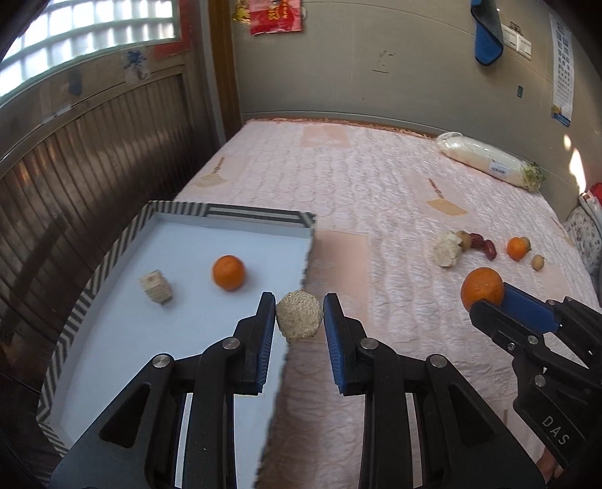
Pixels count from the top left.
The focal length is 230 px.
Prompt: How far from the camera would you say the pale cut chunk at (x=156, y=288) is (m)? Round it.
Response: Around 0.18 m.

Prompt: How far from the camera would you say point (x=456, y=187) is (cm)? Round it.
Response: The camera is 35 cm from point (x=456, y=187).

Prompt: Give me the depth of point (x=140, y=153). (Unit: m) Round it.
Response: It's roughly 0.37 m from the lens.

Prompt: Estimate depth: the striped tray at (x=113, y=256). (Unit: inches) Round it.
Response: Roughly 8 in.

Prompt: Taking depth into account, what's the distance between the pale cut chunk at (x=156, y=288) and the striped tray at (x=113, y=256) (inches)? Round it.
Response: Roughly 4 in in a straight line.

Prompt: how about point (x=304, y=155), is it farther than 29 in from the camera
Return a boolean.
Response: false

